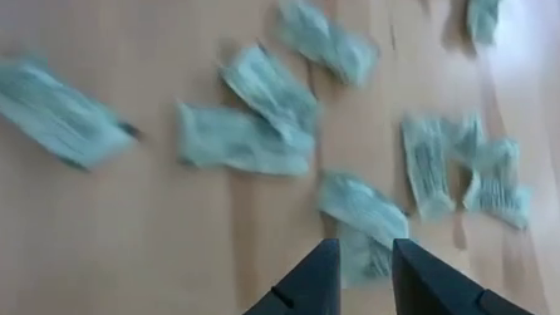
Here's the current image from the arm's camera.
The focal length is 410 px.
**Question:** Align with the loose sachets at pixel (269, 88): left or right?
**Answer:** Left.

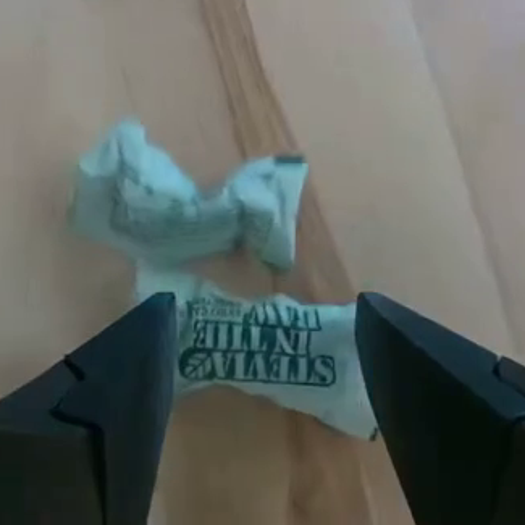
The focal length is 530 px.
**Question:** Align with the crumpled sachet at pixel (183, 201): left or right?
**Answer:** Left.

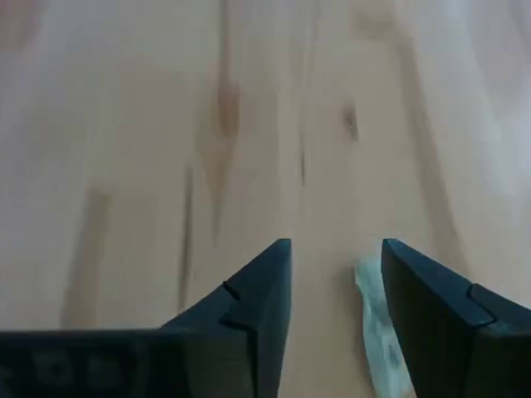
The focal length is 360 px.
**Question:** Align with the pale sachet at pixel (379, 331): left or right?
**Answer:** Right.

